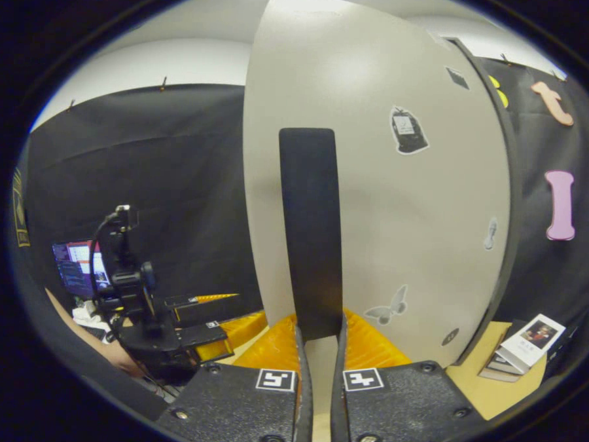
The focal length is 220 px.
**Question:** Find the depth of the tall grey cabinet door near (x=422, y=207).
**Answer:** 160 millimetres

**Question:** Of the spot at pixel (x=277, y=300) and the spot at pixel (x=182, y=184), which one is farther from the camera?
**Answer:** the spot at pixel (x=182, y=184)

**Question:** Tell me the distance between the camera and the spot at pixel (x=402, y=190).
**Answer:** 154 millimetres

